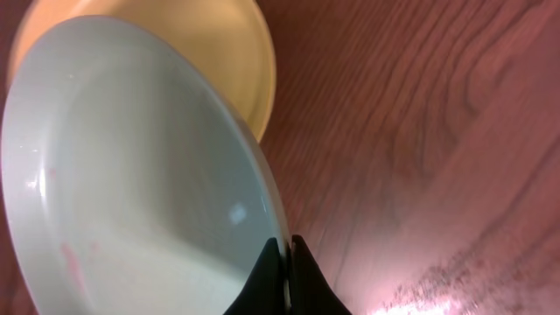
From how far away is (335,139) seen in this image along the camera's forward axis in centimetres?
19.2

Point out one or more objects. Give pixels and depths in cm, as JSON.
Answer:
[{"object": "yellow plate", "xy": [201, 44], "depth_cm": 19.5}]

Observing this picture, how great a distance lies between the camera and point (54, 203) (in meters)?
0.16

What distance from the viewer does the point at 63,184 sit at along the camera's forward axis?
161 mm

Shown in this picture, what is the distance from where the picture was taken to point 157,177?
14.2cm

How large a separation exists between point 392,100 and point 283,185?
92 millimetres

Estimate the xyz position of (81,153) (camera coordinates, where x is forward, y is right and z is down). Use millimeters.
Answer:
(156, -108, -2)

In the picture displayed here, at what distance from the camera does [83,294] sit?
6.28 inches

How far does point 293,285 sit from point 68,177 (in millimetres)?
156

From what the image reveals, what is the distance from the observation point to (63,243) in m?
0.16

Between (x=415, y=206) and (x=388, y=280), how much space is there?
5.3 cm

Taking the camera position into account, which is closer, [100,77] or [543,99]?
[100,77]

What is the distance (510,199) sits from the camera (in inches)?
7.12

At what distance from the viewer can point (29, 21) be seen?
20.2 centimetres

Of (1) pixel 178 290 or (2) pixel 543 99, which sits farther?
(2) pixel 543 99

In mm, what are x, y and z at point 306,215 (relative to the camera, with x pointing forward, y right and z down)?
(195, 20, 41)

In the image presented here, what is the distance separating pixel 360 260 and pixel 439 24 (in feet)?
0.54
